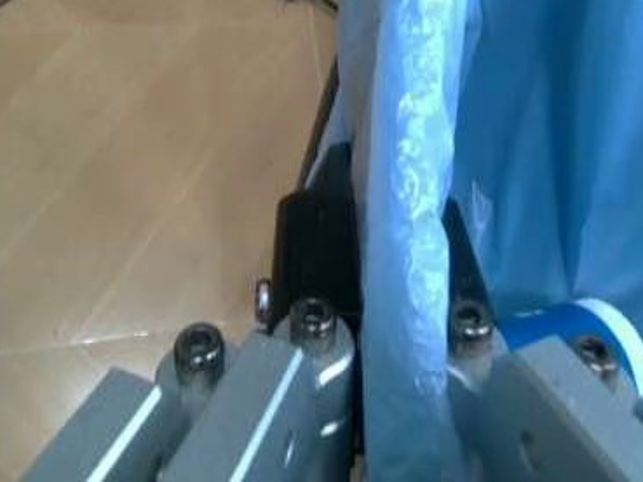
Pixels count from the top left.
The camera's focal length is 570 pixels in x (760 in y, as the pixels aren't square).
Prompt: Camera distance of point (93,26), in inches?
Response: about 36.0 in

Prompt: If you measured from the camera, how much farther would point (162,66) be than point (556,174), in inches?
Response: about 28.0 in

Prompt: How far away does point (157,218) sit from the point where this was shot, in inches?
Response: about 33.6 in

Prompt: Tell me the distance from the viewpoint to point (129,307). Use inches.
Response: about 32.0 in

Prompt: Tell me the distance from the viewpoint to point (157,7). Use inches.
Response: about 37.3 in

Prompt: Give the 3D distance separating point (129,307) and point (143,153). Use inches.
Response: about 7.3 in

